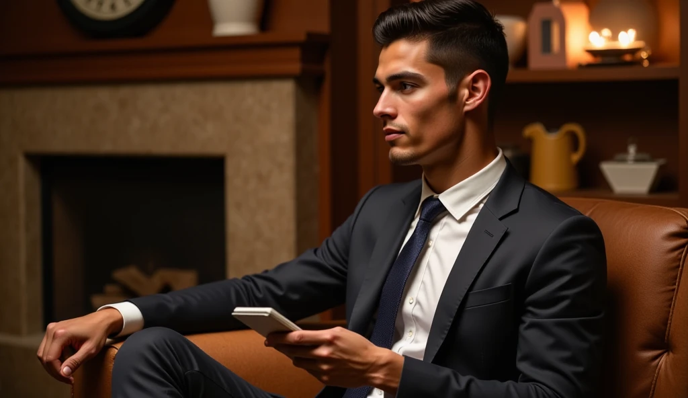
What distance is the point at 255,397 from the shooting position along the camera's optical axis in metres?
1.61

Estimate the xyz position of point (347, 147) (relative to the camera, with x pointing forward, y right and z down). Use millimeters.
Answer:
(2650, 10, -170)

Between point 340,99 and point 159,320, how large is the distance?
1.17 meters

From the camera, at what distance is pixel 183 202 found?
307 cm

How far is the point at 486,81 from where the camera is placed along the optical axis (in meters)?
1.58

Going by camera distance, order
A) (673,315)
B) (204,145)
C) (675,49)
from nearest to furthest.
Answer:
(673,315) < (675,49) < (204,145)

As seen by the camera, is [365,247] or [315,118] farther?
[315,118]

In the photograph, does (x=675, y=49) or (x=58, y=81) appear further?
(x=58, y=81)

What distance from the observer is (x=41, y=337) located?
3.20m

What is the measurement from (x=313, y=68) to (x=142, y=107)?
2.31ft

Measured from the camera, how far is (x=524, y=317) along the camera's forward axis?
140 cm

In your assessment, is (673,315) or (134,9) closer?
(673,315)

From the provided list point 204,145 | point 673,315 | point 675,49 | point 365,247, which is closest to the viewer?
point 673,315

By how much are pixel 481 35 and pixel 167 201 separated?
72.3 inches

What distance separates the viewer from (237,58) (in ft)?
8.66

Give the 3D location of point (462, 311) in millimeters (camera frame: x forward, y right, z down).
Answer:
(1449, 214, 203)

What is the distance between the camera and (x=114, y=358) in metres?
1.53

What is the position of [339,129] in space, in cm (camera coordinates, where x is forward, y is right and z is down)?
(263, -1, -23)

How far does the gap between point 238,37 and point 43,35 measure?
0.98 m

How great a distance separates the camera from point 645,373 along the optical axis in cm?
146

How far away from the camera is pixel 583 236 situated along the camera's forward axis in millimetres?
1415

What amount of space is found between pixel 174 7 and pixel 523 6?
3.94 feet

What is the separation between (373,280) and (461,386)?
0.38 metres
